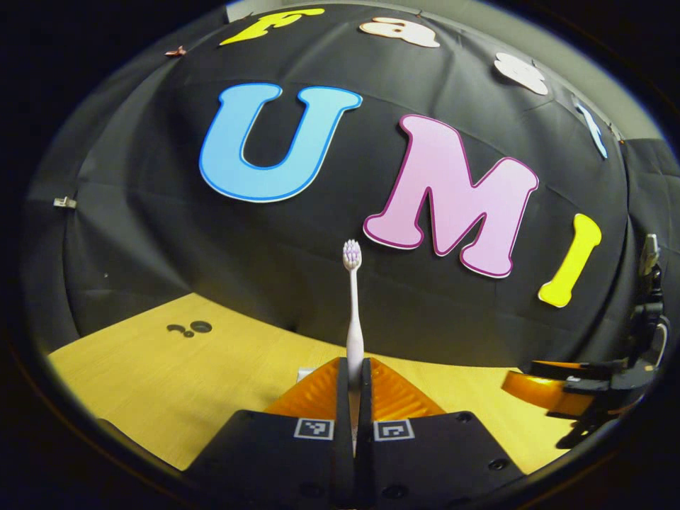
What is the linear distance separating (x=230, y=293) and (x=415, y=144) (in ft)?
1.875

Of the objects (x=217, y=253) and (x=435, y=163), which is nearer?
(x=435, y=163)

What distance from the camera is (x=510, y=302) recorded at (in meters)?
0.433

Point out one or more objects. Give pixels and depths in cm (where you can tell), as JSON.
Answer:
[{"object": "desktop", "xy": [188, 375], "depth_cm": 27.5}, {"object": "white toothbrush", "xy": [353, 312]}]

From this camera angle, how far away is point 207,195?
0.426 m

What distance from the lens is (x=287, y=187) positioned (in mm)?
399

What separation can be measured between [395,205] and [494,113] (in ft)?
1.196

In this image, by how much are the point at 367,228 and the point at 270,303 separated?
308 mm

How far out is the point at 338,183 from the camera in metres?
0.397

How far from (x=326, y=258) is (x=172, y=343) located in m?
0.393

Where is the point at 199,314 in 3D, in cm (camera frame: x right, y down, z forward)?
(-37.0, 17.0, 49.1)

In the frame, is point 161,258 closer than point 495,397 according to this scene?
No

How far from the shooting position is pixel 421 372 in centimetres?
47.1

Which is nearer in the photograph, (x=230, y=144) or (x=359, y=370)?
(x=359, y=370)

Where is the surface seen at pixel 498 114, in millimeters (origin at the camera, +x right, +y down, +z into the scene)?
(348, -372, 322)

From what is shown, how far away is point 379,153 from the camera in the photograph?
37.4 centimetres

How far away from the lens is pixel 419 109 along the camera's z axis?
0.342 m

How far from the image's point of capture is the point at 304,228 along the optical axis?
1.423 feet
